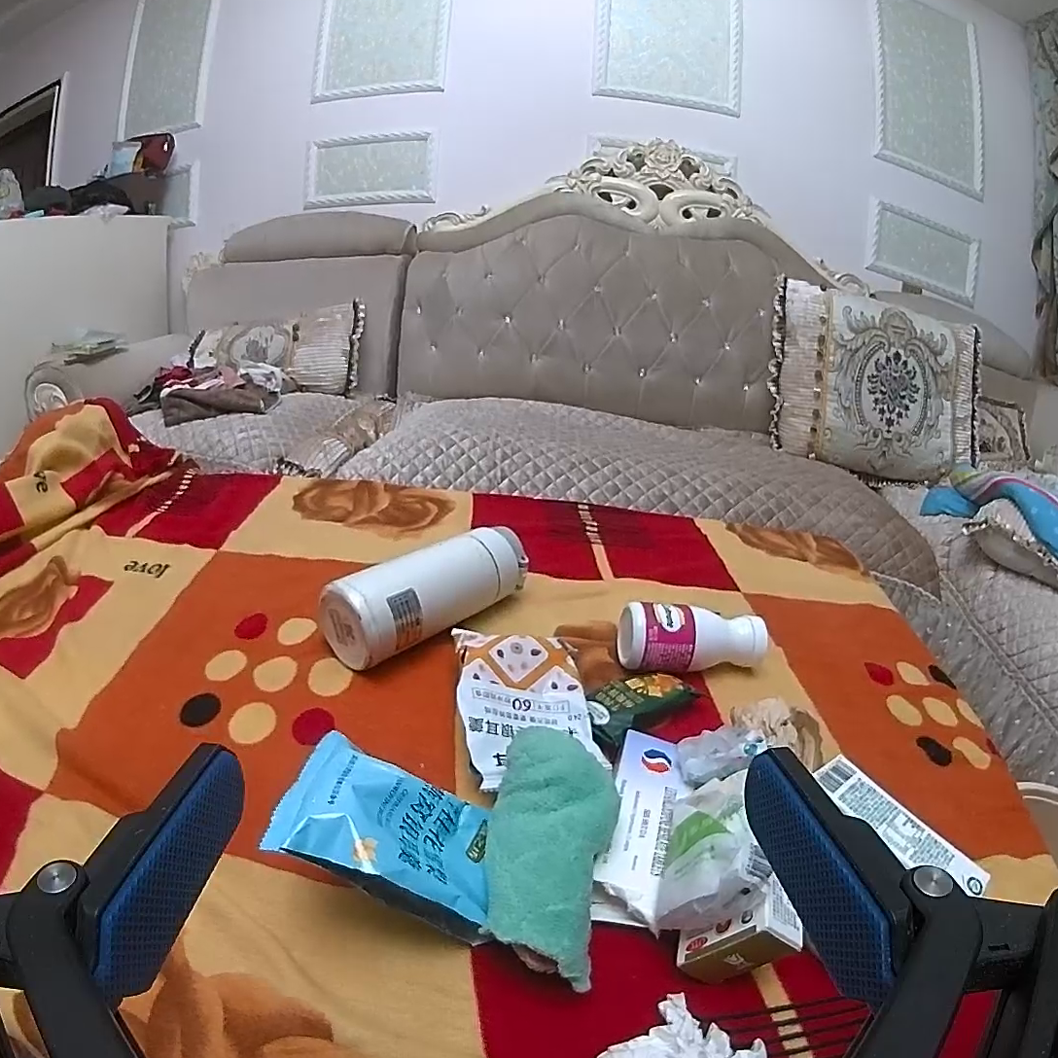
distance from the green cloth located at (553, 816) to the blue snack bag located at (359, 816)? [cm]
8.6cm

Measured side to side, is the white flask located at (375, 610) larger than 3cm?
Yes

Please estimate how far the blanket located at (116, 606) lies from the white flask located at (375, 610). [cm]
26.5cm

